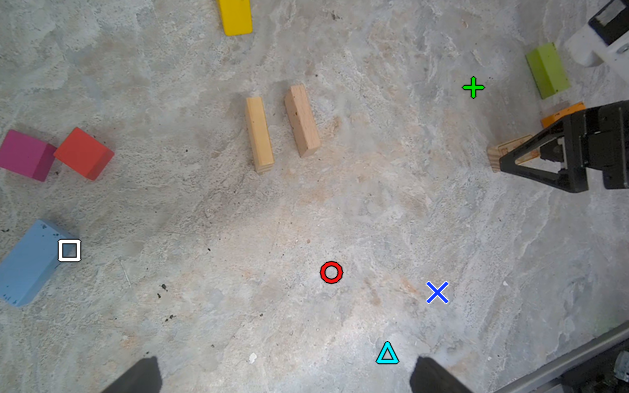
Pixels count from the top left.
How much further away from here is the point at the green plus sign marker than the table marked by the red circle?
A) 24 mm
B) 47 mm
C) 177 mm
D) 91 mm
D

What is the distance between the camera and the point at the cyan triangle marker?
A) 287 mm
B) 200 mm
A

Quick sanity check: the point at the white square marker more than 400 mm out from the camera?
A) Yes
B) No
B

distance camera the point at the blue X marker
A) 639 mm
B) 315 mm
B

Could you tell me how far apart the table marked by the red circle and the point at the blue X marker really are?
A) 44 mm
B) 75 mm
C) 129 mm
C

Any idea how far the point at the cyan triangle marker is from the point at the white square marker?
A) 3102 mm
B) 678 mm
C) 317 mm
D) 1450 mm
C

